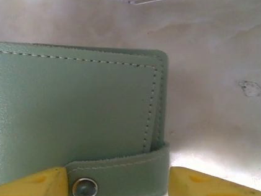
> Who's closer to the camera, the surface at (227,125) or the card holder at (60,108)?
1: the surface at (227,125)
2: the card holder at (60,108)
2
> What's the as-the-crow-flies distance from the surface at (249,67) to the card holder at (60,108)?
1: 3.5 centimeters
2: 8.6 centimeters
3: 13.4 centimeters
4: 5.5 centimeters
2
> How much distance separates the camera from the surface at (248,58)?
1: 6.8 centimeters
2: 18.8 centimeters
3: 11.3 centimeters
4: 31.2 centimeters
3
